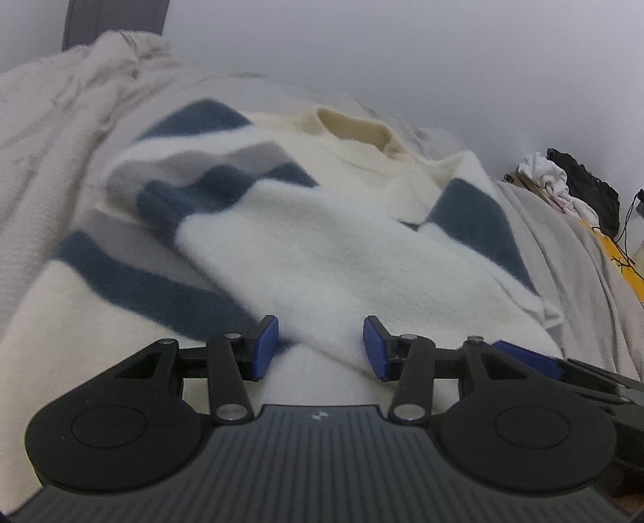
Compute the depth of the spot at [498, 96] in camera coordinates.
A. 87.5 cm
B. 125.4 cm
A
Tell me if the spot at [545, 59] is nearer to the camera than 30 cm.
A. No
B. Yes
A
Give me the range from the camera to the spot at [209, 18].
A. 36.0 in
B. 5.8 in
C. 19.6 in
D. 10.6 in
A
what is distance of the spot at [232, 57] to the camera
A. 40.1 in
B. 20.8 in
A
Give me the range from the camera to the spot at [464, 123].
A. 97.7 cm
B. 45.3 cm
A
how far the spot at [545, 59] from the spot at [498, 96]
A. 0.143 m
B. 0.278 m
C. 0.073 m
B
